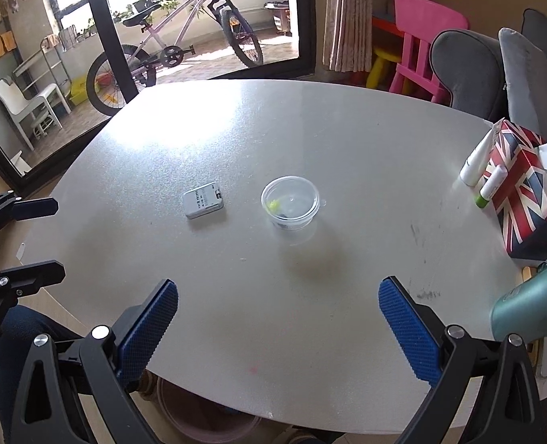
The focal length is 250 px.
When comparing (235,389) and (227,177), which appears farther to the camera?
(227,177)

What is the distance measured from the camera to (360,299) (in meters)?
0.210

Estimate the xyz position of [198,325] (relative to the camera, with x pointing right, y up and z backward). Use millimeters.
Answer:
(-71, -98, -211)

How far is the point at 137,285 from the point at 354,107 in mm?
422

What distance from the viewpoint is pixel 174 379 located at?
18.1cm

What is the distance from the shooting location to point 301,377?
178mm

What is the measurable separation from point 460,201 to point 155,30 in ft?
5.497

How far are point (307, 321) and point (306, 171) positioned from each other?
0.180 meters

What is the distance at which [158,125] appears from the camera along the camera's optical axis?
0.409 meters

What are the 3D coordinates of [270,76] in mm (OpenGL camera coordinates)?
(-21, 893, -1324)

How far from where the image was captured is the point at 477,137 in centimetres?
32.4

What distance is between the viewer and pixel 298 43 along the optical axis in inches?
47.52

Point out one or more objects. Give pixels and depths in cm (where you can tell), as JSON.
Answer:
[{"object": "pale grey table", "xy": [317, 133], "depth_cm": 34.4}, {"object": "clear lidded tub", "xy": [291, 203]}, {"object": "Union Jack tissue box", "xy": [533, 197]}, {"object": "pinkish bin", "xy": [205, 421]}]

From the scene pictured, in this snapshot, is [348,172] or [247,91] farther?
[247,91]

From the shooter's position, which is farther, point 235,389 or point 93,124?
point 93,124

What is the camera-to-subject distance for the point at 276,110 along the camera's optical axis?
38.9 cm

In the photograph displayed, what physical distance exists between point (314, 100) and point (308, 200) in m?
0.244

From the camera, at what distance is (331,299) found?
0.215 m
